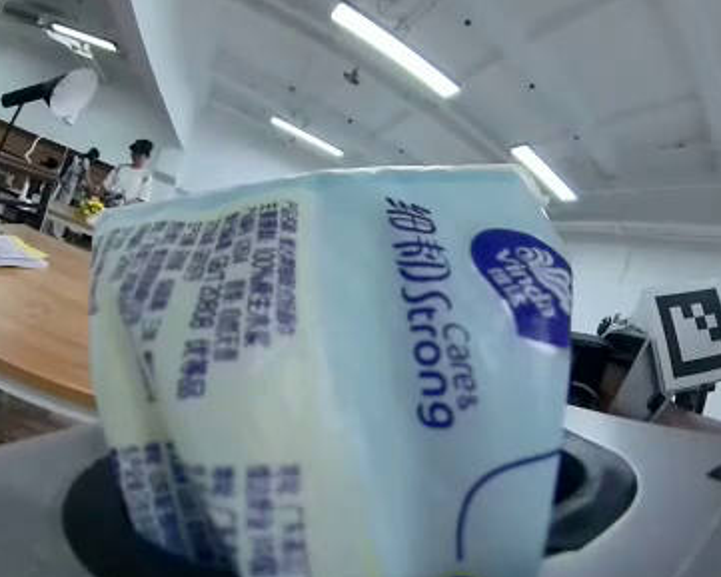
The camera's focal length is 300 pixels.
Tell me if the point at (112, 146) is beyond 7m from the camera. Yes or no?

No.

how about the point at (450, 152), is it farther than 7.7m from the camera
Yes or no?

No.

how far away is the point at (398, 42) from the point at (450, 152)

Roughly 3.02m.

